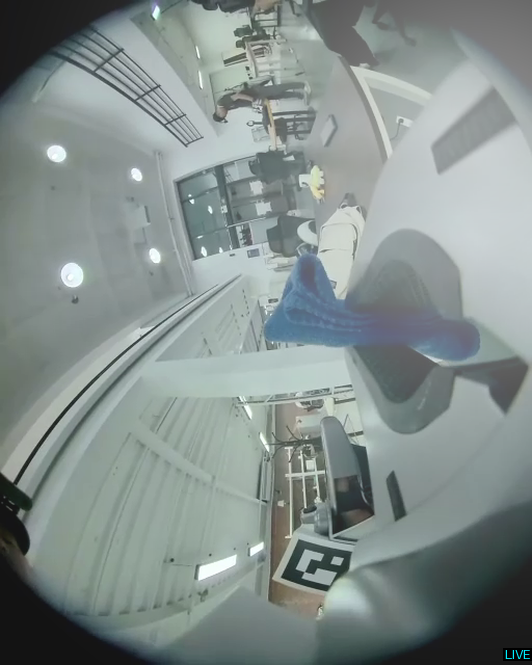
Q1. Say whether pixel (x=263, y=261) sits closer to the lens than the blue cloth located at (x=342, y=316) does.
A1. no

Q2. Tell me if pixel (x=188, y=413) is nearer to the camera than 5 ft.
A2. no

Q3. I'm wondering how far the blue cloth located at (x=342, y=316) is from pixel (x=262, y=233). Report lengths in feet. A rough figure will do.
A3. 21

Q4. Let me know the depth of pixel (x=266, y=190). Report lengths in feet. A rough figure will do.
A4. 15

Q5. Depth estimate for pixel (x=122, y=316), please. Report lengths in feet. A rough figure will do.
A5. 12

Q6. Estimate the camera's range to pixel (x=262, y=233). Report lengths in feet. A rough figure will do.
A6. 17

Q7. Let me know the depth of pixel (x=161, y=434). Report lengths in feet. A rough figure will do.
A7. 5

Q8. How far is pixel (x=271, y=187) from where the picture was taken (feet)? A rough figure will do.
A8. 14

